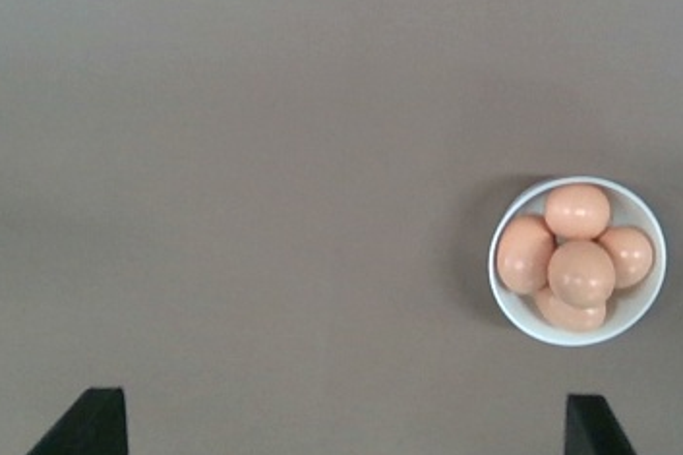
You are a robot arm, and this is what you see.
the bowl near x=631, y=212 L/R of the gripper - Right
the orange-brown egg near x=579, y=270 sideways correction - Right 13 centimeters
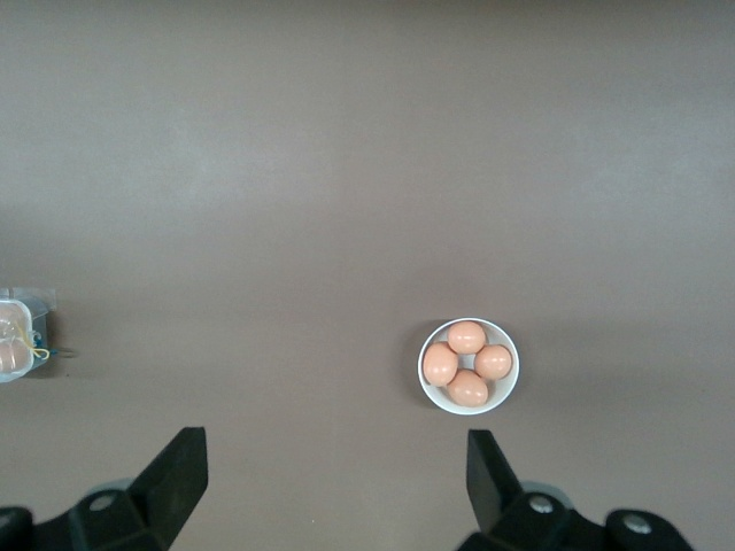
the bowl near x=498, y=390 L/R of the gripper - Right
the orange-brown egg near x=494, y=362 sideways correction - Right 16 centimeters
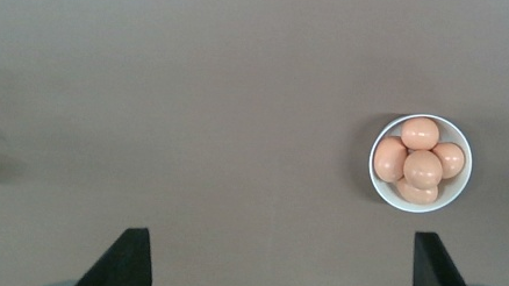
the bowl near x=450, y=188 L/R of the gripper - Right
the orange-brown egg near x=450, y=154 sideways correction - Right 17 centimeters
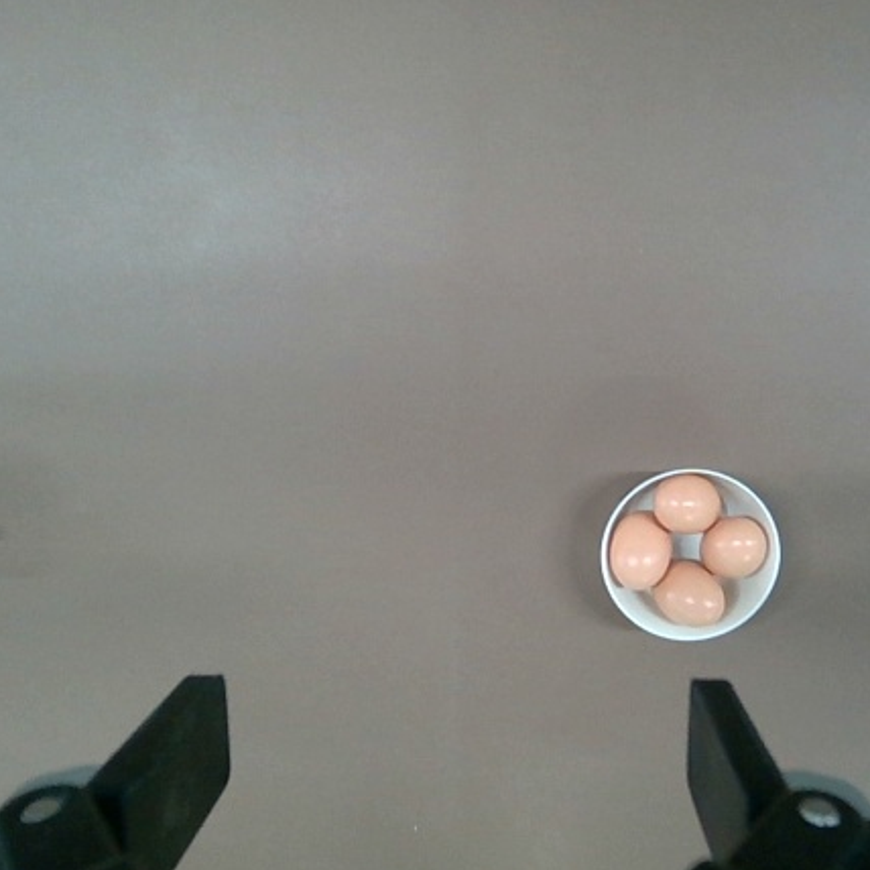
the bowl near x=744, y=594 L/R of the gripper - Right
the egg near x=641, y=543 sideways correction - Right 10 centimeters
